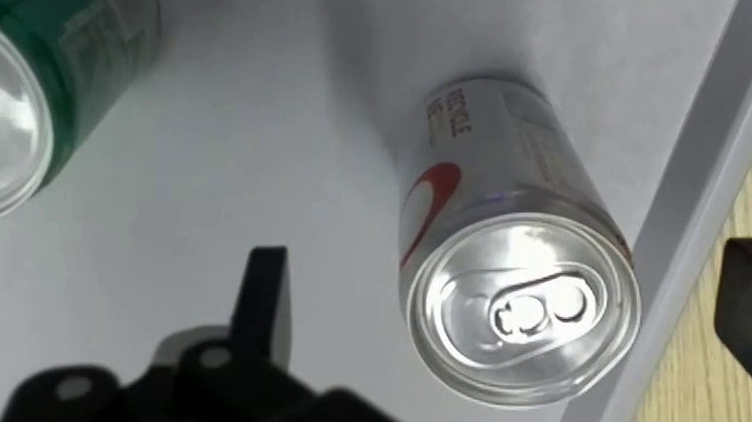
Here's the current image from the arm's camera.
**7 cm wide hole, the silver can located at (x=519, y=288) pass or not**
Yes

